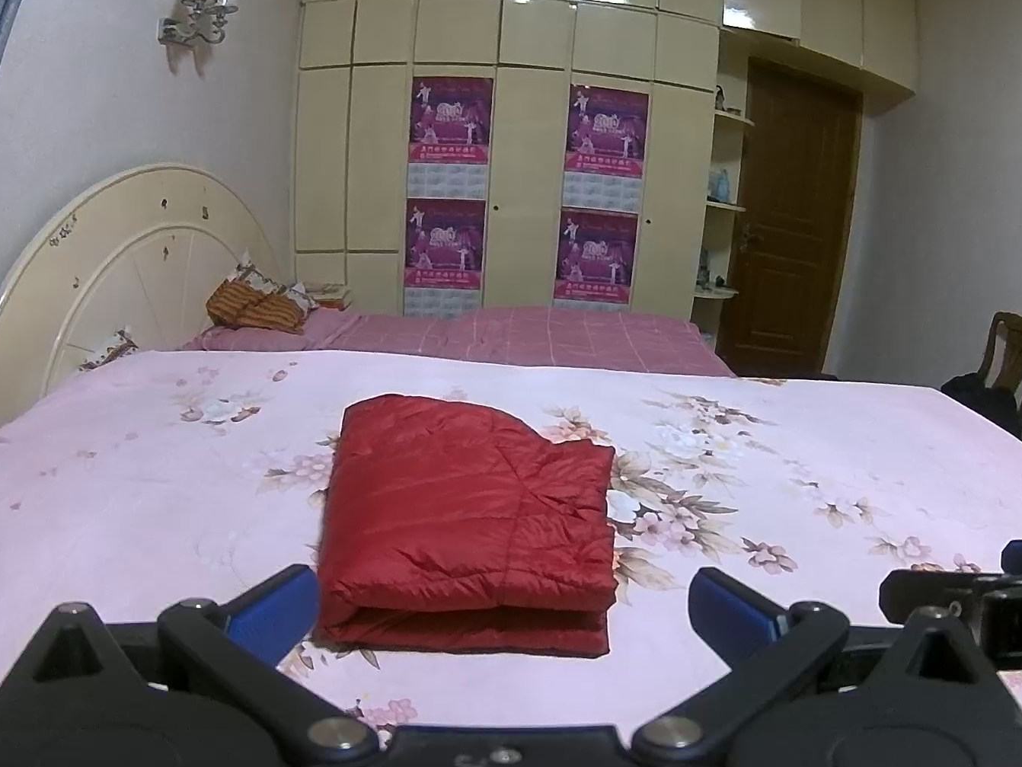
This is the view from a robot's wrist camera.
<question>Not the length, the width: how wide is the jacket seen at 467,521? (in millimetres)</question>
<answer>218 mm</answer>
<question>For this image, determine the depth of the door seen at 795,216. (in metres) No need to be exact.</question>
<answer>2.70 m</answer>
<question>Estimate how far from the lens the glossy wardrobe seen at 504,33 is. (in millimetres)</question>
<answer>2006 mm</answer>
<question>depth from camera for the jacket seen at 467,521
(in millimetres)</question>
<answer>380 mm</answer>
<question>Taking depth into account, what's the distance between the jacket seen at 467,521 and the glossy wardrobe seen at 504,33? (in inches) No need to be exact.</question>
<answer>95 in</answer>
